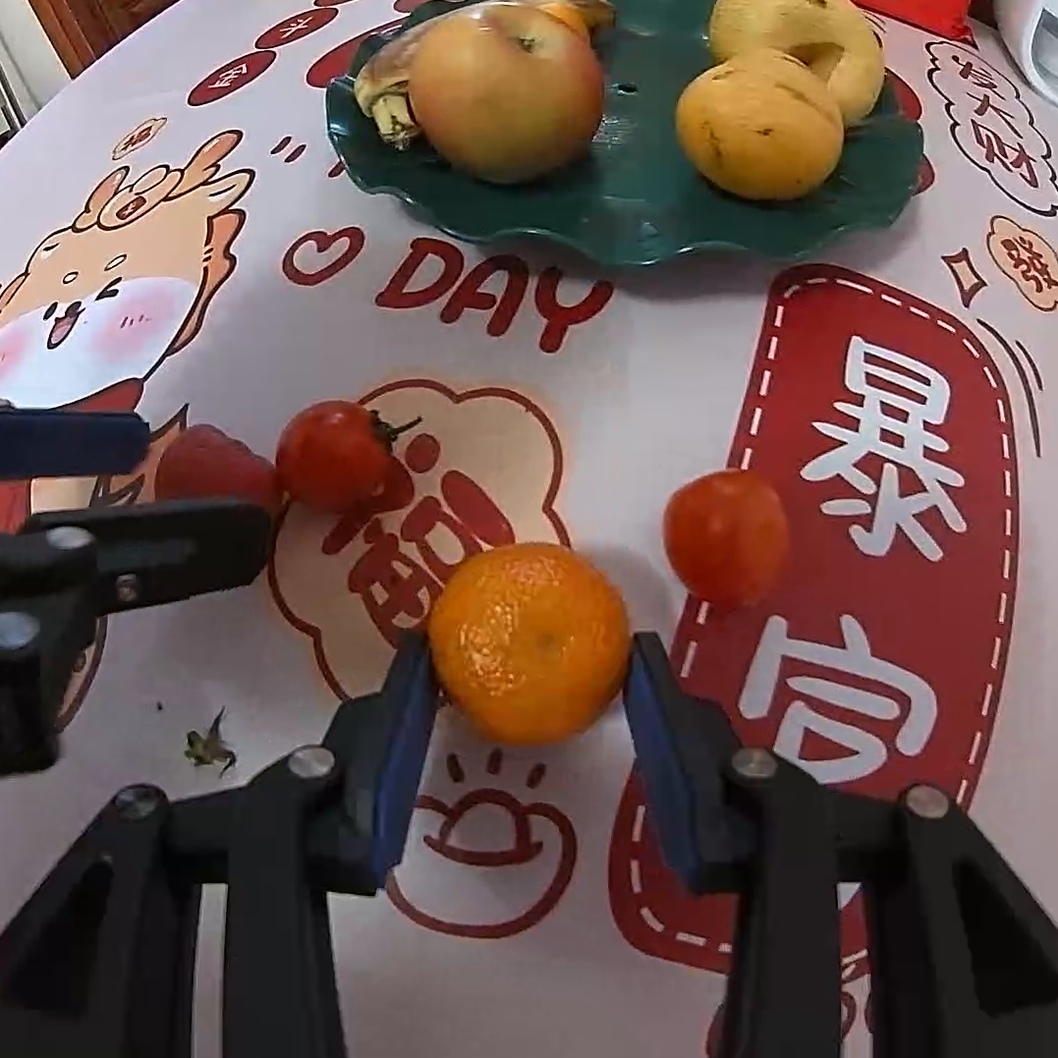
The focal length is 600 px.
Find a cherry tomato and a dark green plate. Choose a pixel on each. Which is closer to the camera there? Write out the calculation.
Cherry tomato: at (726, 530), depth ≈ 12.0 cm
Dark green plate: at (634, 202), depth ≈ 18.1 cm
Compare the depths: 12.0 < 18.1
Answer: cherry tomato
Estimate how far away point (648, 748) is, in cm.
9.3
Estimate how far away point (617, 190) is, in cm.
18.5
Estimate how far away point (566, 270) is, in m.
0.178
